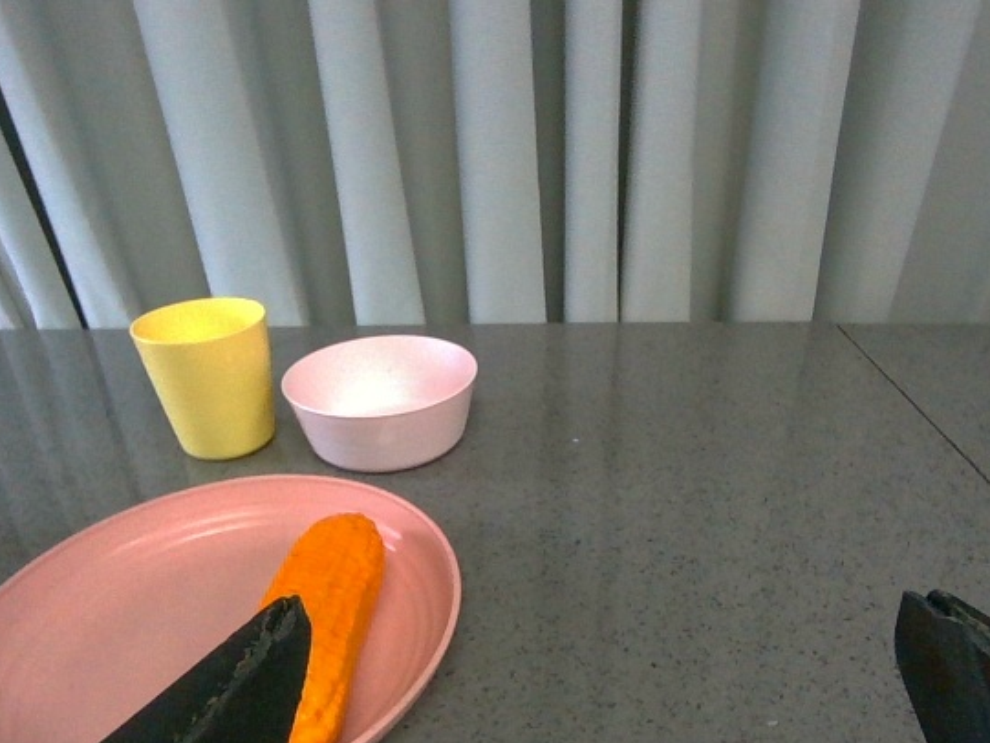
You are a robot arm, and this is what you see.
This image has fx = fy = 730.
Input: On which side should I place a label so it stays clear of the cup at <202, 348>, right or left?
Output: Right.
Input: On which side of the orange corn at <332, 568>, right or left as the camera sees it, should a brace go so it doesn't tip when the gripper pulls it sideways?
Output: Right.
Input: If the robot's rightward approach in the camera view was meant to end in line with the orange corn at <332, 568>, which error did it make, stopped short or overshot?
Output: Overshot.
Input: Which edge of the image, left or right, is the gripper closer to than the cup at <202, 348> is?
Output: Right.
